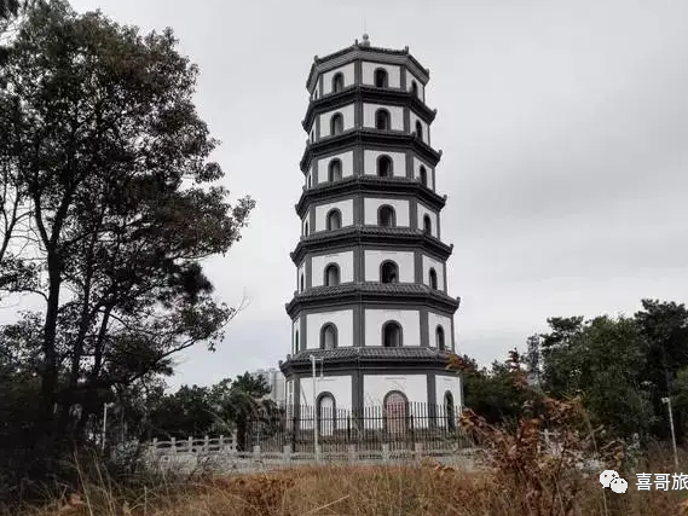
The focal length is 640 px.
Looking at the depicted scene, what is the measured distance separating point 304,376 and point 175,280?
13049mm

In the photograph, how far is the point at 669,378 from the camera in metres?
31.1

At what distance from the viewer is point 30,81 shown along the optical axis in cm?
837

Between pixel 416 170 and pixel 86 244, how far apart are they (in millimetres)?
16406

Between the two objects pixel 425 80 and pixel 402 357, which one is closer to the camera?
pixel 402 357

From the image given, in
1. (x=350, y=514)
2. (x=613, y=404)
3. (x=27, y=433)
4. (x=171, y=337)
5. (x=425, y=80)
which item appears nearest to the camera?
(x=350, y=514)

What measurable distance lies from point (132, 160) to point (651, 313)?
34.4 meters

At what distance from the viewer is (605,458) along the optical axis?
3.84 m

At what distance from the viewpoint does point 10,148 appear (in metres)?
8.20

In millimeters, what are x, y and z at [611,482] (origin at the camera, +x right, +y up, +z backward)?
(1391, -1170, -3293)

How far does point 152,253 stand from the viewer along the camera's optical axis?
902 centimetres

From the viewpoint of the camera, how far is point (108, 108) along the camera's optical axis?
8777 millimetres

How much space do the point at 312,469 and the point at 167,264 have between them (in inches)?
177

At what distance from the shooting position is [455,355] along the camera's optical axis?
3.56m

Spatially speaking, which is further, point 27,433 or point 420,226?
point 420,226

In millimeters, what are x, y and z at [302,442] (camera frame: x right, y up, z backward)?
(-1175, -5296, -18293)

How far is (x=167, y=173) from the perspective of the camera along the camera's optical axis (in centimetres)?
974

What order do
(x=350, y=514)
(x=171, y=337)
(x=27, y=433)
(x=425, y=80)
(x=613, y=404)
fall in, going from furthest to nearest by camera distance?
1. (x=425, y=80)
2. (x=613, y=404)
3. (x=171, y=337)
4. (x=27, y=433)
5. (x=350, y=514)

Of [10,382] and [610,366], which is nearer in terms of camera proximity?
[10,382]

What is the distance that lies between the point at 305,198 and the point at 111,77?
1536 cm

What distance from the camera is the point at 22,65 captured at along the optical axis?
8.37m

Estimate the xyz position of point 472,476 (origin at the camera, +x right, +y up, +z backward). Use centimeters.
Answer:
(94, -161, -467)

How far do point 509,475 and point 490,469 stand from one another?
573mm
